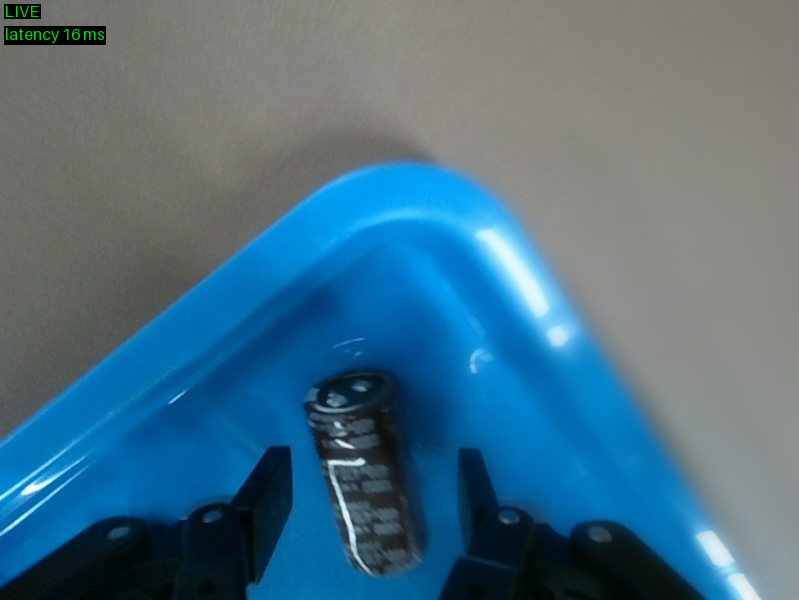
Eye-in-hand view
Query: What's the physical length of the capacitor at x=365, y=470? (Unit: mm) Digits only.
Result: 61
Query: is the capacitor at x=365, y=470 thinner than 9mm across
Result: No
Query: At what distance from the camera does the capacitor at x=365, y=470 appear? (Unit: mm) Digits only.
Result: 133
